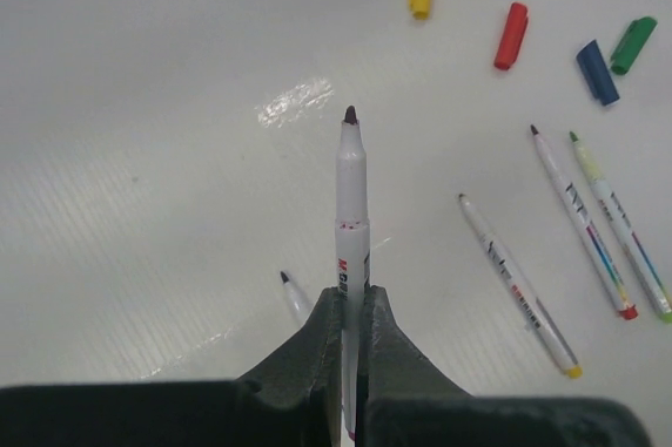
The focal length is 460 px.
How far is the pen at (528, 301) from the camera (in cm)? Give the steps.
Physical span ≈ 13.0 cm
Edge pixels: (461, 194), (575, 377)
Span in the image = √((575 - 461)² + (377 - 194)²) = 216 px
Distance from the camera = focal length · physical span / span in the image = 460 · 13.0 / 216 = 27.7 cm
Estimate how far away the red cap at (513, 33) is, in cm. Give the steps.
Physical span ≈ 4.4 cm
Edge pixels: (503, 70), (522, 3)
Span in the image = √((522 - 503)² + (70 - 3)²) = 70 px
Distance from the camera = focal length · physical span / span in the image = 460 · 4.4 / 70 = 28.9 cm
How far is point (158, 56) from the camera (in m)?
0.263
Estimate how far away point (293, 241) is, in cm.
26.4
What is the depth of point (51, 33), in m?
0.256
